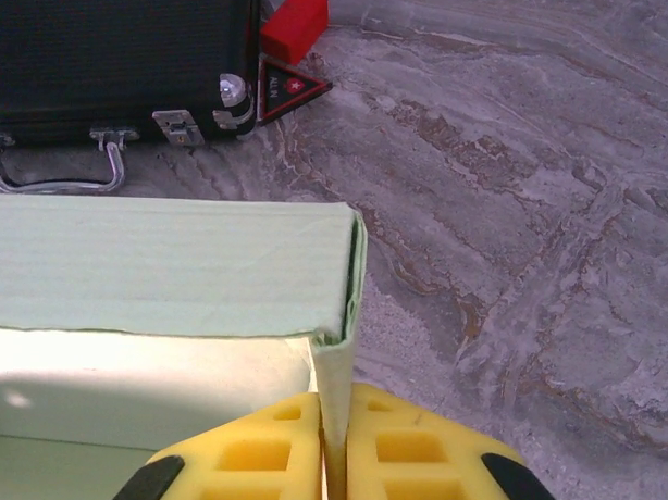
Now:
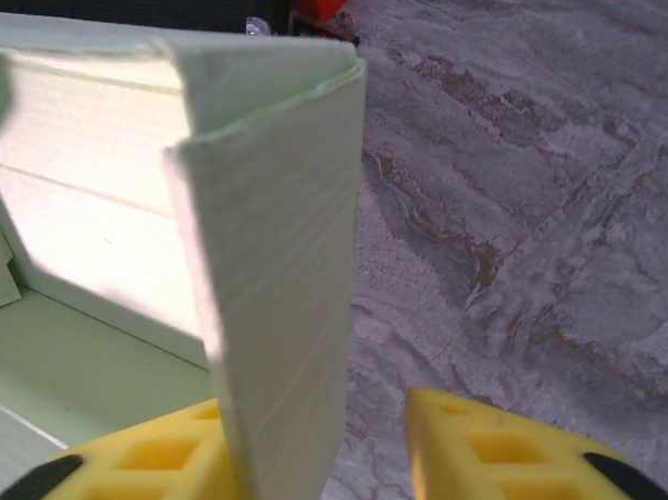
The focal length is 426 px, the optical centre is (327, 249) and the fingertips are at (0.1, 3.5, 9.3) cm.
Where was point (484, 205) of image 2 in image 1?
[467, 255]
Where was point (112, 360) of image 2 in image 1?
out of view
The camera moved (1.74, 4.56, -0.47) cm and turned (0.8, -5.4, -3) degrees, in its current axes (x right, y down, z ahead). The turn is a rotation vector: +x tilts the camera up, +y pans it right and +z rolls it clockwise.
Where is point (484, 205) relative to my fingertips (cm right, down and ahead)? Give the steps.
Same point in image 1: (467, 255)
Lens distortion: small
Without the rotation = (467, 255) rotated by (-0.8, 5.4, 3) degrees = (512, 270)
Parallax in y = 270 - 205 = 65 px
Pixels from centre = 270 - 249 = 21 px
Depth = (focal length * move down - pixels from centre * move ahead) / parallax = (426 * 4.56 - 21 * (-0.47)) / 65 = (1942.56 - (-9.87)) / 65 = 1952.43 / 65 = 30.0 cm
Right of the camera = (x - centre x) * depth / focal length = (484 - 327) * 30.0 / 426 = 11.1 cm
Down from the camera = (y - centre y) * depth / focal length = (205 - 249) * 30.0 / 426 = -3.1 cm
From the fingertips = (right, down, depth) - fingertips = (11.1, -3.1, 30.0) - (0.1, 3.5, 9.3) = (11.0, -6.6, 20.7) cm
Between the fingers? no
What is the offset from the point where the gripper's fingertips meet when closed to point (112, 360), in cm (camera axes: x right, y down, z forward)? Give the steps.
Same point in image 1: out of view, so can't triangulate
Depth ≈ 13.5 cm
Right of the camera = (x - centre x) * depth / focal length = (112 - 327) * 13.5 / 426 = -6.8 cm
Down from the camera = (y - centre y) * depth / focal length = (360 - 249) * 13.5 / 426 = 3.5 cm
From the fingertips = (right, down, depth) - fingertips = (-6.8, 3.5, 13.5) - (0.1, 3.5, 9.3) = (-6.9, 0.0, 4.2) cm
Between the fingers? no
